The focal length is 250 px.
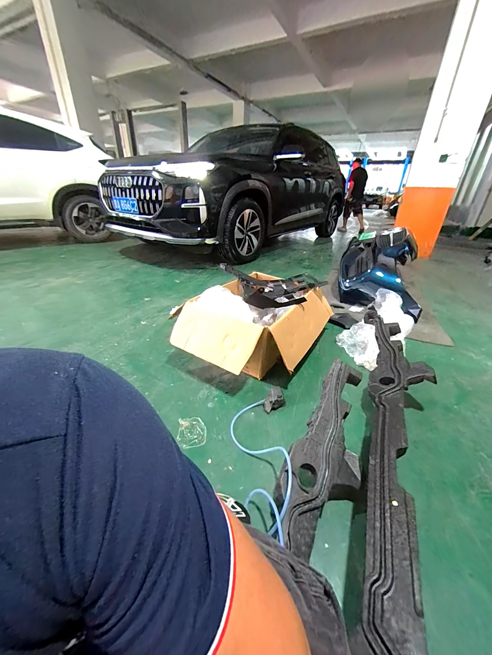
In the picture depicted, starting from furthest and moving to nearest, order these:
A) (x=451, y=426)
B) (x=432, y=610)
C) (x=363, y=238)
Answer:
(x=363, y=238) > (x=451, y=426) > (x=432, y=610)

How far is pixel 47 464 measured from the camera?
0.433 ft

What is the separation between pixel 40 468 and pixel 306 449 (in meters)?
0.732

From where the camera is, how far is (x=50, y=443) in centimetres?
13.2

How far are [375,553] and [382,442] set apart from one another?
0.969ft

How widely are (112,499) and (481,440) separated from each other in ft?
4.158

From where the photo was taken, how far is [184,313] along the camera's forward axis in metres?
1.230

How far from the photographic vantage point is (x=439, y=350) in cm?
141.2

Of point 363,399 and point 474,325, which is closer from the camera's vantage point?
point 363,399

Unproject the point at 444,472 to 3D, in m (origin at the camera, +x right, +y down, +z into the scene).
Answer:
(0.649, 0.470, 0.797)

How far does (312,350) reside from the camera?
4.399ft

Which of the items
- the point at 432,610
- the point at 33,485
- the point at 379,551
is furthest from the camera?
the point at 432,610

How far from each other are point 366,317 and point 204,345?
0.869 m

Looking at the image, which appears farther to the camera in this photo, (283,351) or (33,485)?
(283,351)

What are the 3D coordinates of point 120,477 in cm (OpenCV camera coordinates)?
(-7.1, 8.5, 14.4)

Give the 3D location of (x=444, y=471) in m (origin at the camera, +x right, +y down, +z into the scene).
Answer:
(0.652, 0.468, 0.800)

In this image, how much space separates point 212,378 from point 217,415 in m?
0.230

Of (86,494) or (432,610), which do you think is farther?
(432,610)

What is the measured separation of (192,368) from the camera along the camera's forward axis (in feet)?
4.129

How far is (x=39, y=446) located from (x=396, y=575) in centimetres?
63.5

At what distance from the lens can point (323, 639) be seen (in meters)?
0.281

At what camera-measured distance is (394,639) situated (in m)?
0.383

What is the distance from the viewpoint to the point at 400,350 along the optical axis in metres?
1.151
